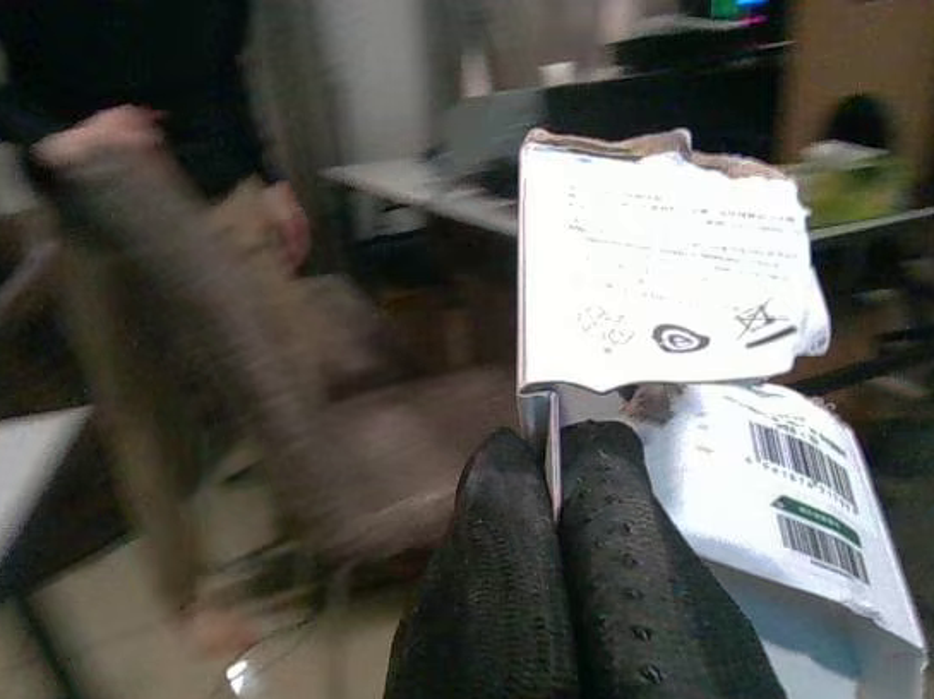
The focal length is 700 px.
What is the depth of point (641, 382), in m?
0.10
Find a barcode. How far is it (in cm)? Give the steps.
Position in the image: (833, 552)
Opposite edges: (780, 528), (864, 566)
Size in the image = √((864 − 780)² + (566 − 528)²) = 92 px
Real size ≈ 1.7 cm
Distance from the camera = focal length × real size ÷ size in the image = 700 × 1.7 ÷ 92 = 12.9 cm
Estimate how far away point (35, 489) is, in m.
0.45
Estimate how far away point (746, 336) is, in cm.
11.7
